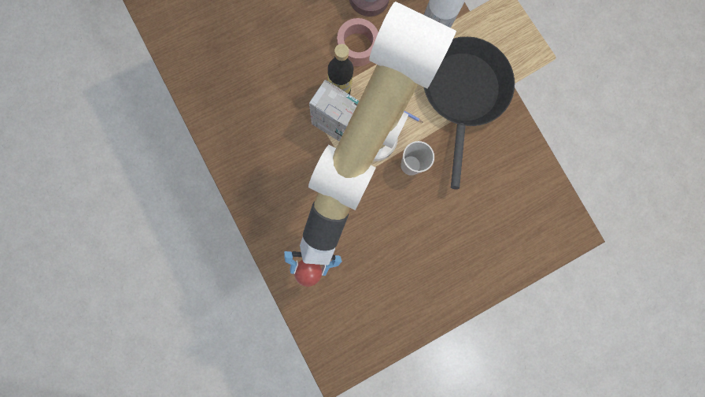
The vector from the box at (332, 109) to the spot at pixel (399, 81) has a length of 39.0 centimeters.
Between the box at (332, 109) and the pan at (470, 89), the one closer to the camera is the box.
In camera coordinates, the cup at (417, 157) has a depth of 116.0 centimeters.
